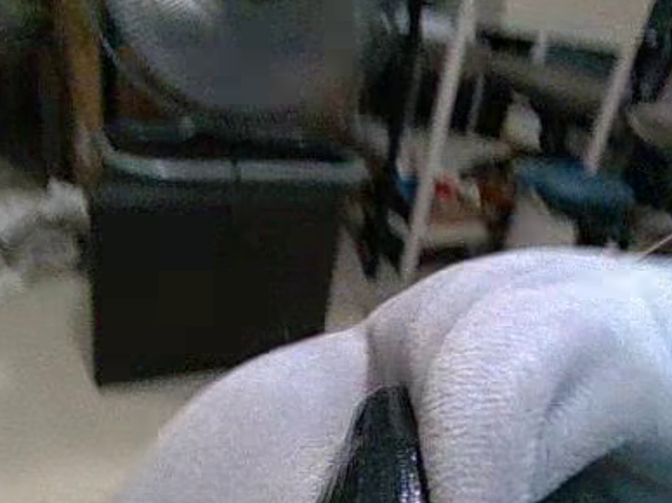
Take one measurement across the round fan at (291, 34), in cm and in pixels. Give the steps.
Real size ≈ 38.8 cm
Endpoints: (106, 34), (393, 34)
Size in pixels = 393 - 106 = 287 px
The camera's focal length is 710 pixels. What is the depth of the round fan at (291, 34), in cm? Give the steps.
Depth = focal length × real size / size in pixels = 710 × 38.8 / 287 = 96.0 cm
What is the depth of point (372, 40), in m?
1.01
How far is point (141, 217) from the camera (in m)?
0.90
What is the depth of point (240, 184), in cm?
95.8
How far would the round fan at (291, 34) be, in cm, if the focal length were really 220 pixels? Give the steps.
Depth = focal length × real size / size in pixels = 220 × 38.8 / 287 = 29.7 cm
